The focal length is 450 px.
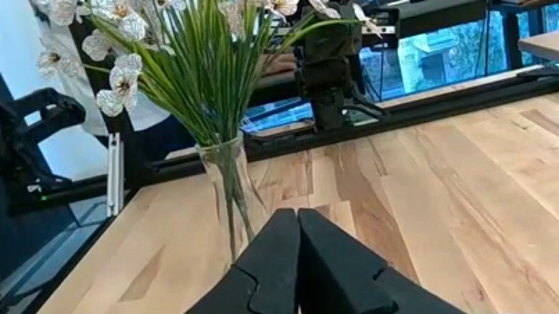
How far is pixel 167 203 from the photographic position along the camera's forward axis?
69.8 cm

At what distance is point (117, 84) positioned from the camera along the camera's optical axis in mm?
273

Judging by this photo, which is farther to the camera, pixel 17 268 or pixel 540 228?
pixel 17 268

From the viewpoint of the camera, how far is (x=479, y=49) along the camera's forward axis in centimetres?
272.4

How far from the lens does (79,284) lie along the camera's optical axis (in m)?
0.524

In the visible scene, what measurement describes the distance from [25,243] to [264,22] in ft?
9.134

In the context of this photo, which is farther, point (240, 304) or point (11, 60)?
point (11, 60)

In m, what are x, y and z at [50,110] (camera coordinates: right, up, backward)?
(-0.433, 0.088, -0.829)

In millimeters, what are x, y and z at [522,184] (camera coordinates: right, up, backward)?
(256, -28, -488)

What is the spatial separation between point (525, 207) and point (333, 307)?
43.7cm

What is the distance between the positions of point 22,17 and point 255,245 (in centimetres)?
322.1

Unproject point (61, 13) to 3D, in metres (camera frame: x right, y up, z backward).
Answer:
(-0.146, 0.096, -0.293)

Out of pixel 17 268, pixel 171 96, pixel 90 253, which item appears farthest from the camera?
pixel 17 268

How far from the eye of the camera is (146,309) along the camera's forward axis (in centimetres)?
44.1

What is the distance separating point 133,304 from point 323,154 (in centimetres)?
37.9

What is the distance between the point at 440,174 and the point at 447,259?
176mm

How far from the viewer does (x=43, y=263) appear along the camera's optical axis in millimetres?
2646

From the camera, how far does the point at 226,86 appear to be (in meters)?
0.373

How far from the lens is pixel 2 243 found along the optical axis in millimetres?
2425

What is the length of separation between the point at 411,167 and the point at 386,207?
0.351 ft

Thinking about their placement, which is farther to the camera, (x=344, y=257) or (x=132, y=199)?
(x=132, y=199)

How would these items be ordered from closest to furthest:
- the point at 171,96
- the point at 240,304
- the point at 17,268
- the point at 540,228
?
the point at 240,304
the point at 171,96
the point at 540,228
the point at 17,268

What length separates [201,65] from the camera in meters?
0.355
